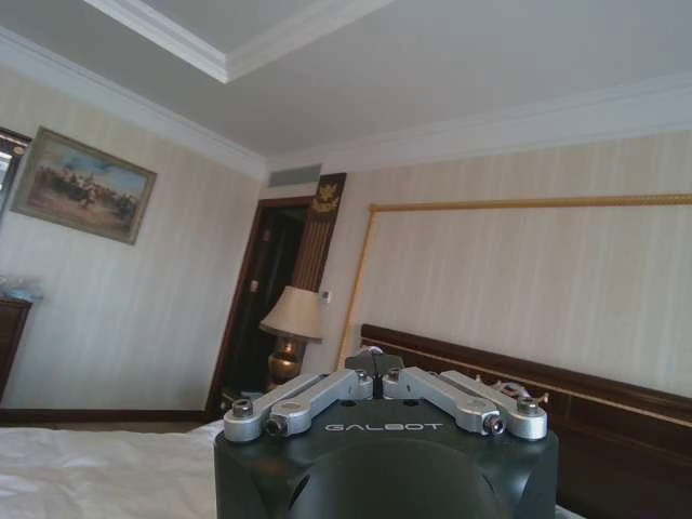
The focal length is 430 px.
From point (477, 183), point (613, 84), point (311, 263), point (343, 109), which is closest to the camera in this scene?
point (613, 84)

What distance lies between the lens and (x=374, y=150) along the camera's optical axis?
311.9cm

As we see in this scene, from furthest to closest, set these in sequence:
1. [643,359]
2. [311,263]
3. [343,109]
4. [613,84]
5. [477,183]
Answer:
1. [311,263]
2. [343,109]
3. [477,183]
4. [613,84]
5. [643,359]

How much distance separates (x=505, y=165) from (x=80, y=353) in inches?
128.38

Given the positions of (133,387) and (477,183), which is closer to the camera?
(477,183)

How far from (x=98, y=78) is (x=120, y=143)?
1.537ft

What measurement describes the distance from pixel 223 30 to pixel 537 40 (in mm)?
1700

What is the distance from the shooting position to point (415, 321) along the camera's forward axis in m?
2.50

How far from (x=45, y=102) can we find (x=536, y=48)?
10.299ft

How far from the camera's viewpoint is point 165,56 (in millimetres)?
2640

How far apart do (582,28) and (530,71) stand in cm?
33.7

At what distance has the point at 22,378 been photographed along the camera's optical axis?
297.4cm

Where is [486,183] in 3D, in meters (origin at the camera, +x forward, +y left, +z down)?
(2.414, -0.783, -0.465)

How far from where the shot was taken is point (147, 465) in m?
1.37

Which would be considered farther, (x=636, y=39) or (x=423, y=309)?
(x=423, y=309)

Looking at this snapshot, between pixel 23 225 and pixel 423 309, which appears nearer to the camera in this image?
pixel 423 309

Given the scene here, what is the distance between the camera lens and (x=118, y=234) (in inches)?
130.61

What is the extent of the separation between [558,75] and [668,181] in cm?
69.8

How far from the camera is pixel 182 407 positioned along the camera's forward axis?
12.407 ft

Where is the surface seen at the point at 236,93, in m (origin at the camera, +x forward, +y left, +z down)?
(2.930, 0.771, -1.186)

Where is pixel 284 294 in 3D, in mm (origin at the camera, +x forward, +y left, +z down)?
(2899, 428, 200)

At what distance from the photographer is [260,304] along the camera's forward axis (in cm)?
406.2

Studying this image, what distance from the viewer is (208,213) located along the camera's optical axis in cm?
382.4
